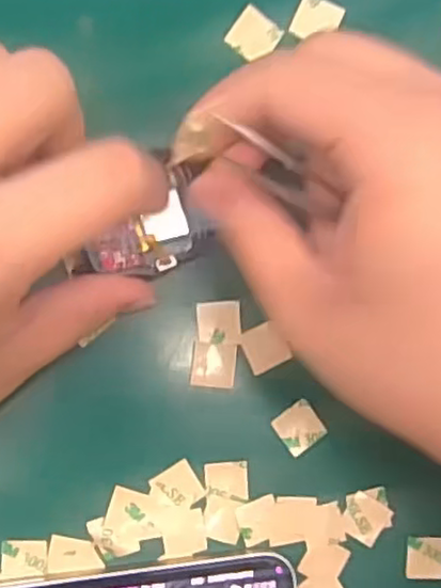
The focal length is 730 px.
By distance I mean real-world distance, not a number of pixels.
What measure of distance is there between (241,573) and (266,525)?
1.9 centimetres

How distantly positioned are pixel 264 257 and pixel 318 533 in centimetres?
10.3

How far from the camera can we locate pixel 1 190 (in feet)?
0.564

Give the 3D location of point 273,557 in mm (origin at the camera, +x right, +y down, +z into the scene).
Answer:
(19, 91, 242)

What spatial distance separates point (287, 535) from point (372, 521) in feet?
0.103

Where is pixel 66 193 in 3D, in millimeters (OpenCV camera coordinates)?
(-38, -24, 181)

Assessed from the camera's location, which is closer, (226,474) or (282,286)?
(282,286)

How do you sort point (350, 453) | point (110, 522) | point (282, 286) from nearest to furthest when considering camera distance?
1. point (282, 286)
2. point (110, 522)
3. point (350, 453)

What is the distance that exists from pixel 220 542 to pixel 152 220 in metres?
0.112

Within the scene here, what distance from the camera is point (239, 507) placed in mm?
247

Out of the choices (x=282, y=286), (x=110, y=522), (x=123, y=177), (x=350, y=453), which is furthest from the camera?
(x=350, y=453)

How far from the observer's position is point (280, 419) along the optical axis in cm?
25.4

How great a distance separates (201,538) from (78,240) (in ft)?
0.385

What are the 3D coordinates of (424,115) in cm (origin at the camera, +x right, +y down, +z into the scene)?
(4.8, -4.1, 18.7)

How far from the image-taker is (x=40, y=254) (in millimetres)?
179

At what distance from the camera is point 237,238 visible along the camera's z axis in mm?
226

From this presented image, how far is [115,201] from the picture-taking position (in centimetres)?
18.8

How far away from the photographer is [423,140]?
0.610 ft

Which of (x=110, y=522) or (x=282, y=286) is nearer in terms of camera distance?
(x=282, y=286)

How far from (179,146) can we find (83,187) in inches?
1.01

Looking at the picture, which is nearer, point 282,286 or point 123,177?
point 123,177

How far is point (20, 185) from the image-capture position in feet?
0.575

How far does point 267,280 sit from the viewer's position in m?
0.218
